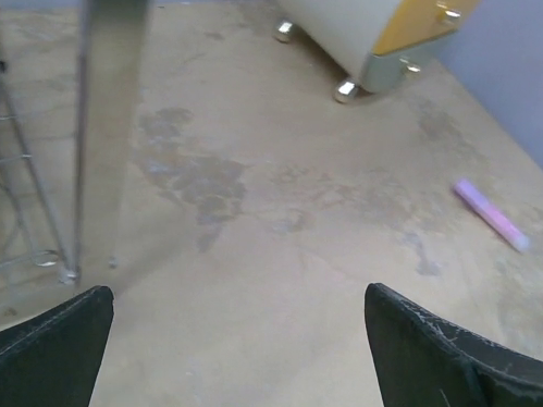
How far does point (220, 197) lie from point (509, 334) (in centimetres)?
34.4

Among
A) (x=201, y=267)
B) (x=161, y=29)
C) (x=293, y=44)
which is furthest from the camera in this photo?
(x=293, y=44)

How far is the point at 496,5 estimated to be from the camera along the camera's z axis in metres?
0.693

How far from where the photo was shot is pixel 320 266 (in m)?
0.411

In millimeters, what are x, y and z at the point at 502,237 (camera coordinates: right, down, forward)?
(294, 44, 541)

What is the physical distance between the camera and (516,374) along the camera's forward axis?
71mm

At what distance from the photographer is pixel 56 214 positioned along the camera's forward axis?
13.41 inches

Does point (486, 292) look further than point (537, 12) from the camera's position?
No

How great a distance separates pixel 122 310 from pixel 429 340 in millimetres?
274

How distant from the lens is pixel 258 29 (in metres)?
0.601

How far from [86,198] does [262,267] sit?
0.711 feet

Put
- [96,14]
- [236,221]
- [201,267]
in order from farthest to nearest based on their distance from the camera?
[236,221] → [201,267] → [96,14]

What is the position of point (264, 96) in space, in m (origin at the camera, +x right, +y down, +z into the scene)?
(-0.008, -0.130, 0.524)

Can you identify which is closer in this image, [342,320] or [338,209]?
[342,320]

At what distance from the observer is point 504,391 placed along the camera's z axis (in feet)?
0.215

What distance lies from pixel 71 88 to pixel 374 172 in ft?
1.147

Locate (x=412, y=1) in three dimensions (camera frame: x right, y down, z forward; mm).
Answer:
(144, -206, 442)

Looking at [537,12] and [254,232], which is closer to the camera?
[254,232]

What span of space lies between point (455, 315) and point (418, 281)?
0.051 m

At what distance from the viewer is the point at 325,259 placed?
16.44 inches

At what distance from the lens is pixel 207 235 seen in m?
0.383

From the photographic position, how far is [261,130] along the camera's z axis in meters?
0.489

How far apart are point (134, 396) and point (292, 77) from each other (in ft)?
1.407
